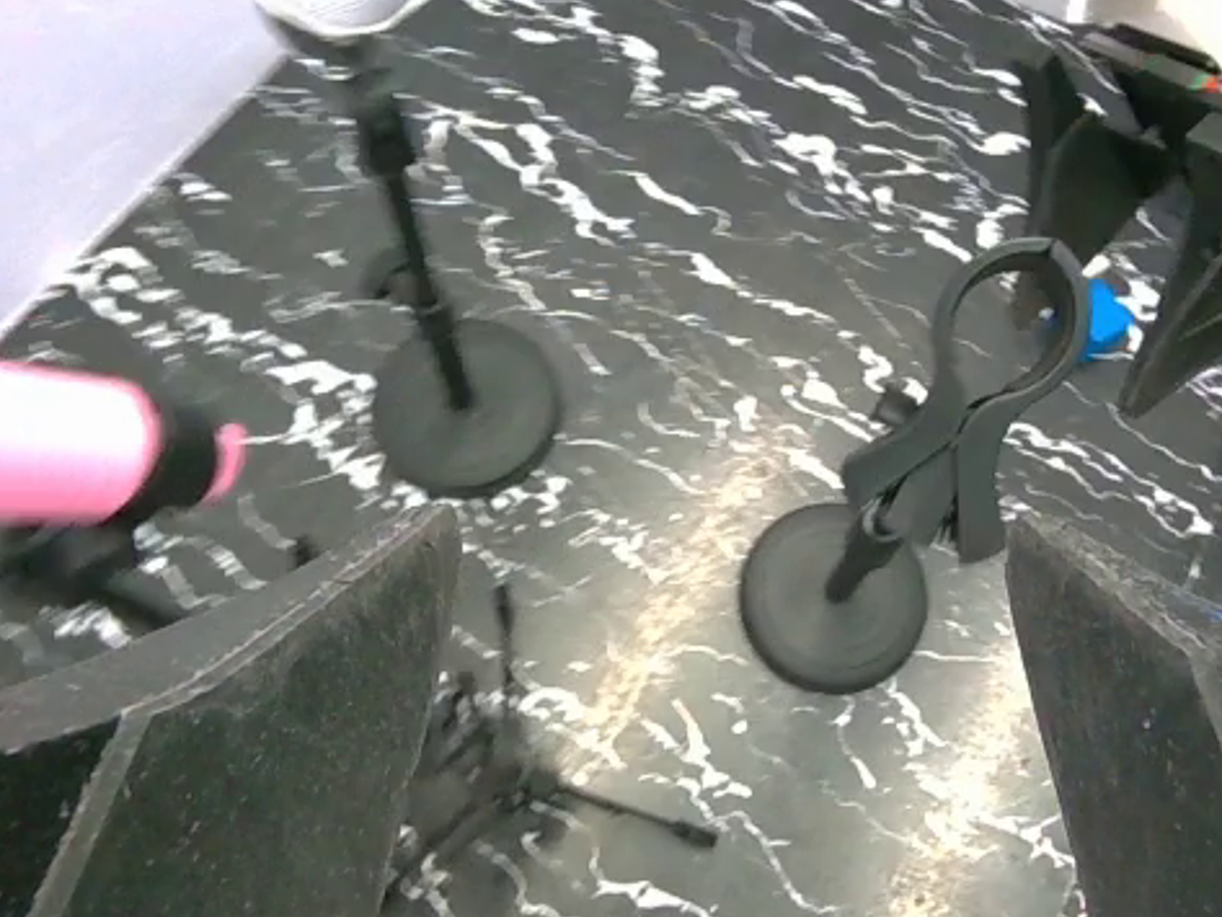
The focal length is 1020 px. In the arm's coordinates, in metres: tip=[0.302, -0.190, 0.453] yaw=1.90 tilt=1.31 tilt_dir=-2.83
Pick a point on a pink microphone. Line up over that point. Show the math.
Pink microphone: at (34, 443)
Going straight down, the gripper lands at: (670, 786)
Error right in the picture ≈ -0.145 m
Error up in the picture ≈ 0.037 m
Picture right, in the arm's axes = (cos(yaw), sin(yaw)) = (cos(1.90), sin(1.90)) = (-0.323, 0.946)
Picture up, in the arm's axes = (-sin(yaw), cos(yaw)) = (-0.946, -0.323)
Move = error right × picture right + error up × picture up = -0.145 × (-0.323, 0.946) + 0.037 × (-0.946, -0.323) = (0.012, -0.149) m
New position = tip + move = (0.302, -0.190) + (0.012, -0.149) = (0.314, -0.339) m
Length of the move = √(0.012² + (-0.149)²) = 0.149 m
Lined up before moving (within 0.02 m)? 0.149 ≥ 0.02, so no
